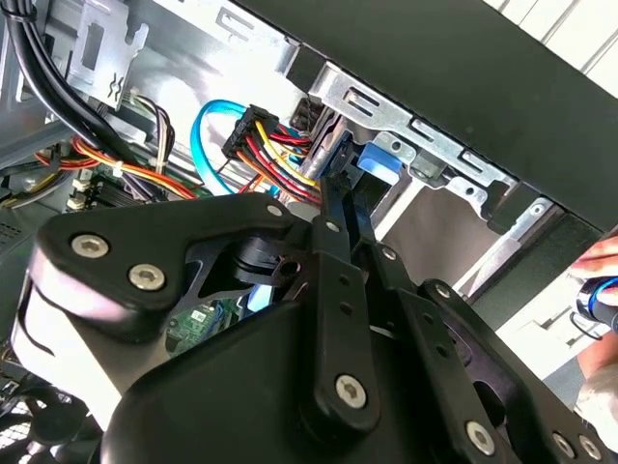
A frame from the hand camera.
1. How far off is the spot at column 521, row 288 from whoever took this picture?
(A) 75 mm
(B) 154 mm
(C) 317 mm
(B)
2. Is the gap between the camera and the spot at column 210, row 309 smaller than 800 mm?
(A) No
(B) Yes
(B)
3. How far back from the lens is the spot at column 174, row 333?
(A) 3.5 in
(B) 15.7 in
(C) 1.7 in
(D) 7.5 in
(B)
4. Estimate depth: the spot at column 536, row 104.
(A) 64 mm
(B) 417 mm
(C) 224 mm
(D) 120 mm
(D)
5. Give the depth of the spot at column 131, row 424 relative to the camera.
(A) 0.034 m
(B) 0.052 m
(B)
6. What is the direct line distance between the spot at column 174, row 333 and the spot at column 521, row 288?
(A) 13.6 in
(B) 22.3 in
(A)
